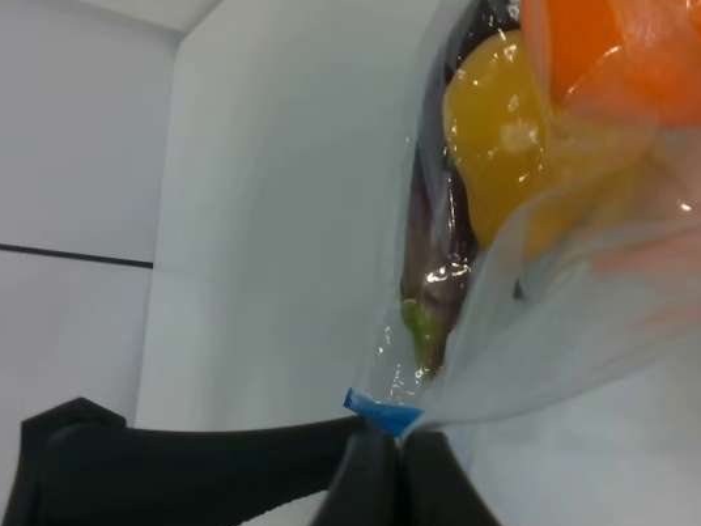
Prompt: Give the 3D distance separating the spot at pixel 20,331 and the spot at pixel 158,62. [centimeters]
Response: A straight line from the spot at pixel 20,331 to the spot at pixel 158,62 would be 28.9 centimetres long.

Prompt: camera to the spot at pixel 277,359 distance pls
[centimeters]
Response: The camera sees the spot at pixel 277,359 at a depth of 53.0 centimetres.

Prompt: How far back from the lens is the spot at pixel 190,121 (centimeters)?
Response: From where the picture was taken, the spot at pixel 190,121 is about 75.3 centimetres away.

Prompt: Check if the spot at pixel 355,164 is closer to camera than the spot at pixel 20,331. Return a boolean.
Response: True

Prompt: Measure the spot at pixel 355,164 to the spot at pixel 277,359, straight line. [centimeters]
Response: Straight-line distance, the spot at pixel 355,164 to the spot at pixel 277,359: 14.5 centimetres.

